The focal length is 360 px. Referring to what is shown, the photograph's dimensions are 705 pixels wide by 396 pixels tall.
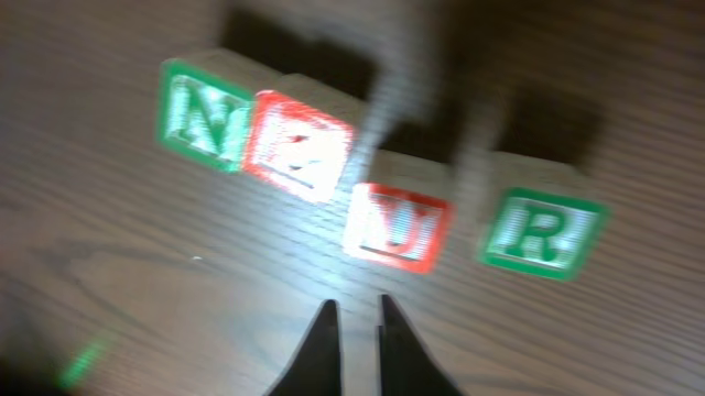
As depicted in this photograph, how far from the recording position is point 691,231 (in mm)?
132

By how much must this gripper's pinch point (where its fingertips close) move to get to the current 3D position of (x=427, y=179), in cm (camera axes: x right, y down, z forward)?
(2.7, -4.0, 2.7)

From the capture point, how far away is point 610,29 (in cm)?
10.8

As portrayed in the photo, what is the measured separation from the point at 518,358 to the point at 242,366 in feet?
0.514

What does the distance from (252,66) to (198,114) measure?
27mm

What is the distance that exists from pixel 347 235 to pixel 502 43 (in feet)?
0.313

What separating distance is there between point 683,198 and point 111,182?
238 mm

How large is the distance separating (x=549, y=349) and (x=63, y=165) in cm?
24.9

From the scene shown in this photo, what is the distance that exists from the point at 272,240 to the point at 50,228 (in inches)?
5.08

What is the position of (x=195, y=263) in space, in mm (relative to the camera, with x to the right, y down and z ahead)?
(-80, 35, 185)

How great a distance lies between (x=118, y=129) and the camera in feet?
0.512

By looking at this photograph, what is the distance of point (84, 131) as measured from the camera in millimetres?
160

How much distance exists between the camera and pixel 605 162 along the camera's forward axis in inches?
4.96

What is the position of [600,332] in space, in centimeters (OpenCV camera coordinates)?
(11.3, 6.2, 15.9)

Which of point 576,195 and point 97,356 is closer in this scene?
point 576,195

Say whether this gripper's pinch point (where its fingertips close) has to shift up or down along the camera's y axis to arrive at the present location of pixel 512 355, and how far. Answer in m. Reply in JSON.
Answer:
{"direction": "down", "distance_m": 0.044}

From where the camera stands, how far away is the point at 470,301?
16.4 centimetres

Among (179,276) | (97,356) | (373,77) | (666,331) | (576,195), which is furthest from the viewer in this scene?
(97,356)

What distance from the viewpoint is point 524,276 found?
0.153 metres

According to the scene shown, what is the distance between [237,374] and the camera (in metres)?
0.222

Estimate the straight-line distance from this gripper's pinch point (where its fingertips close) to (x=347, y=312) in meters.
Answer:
0.090

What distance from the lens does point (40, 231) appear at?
0.195 m

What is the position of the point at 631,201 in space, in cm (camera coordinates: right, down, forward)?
(10.4, 0.2, 13.1)

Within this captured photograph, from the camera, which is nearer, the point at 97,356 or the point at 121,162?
the point at 121,162

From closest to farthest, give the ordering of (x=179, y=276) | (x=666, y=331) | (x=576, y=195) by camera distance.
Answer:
(x=576, y=195)
(x=666, y=331)
(x=179, y=276)

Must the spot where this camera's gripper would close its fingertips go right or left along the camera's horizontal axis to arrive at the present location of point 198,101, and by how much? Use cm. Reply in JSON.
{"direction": "left", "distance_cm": 4.7}

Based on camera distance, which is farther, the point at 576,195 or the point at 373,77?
the point at 373,77
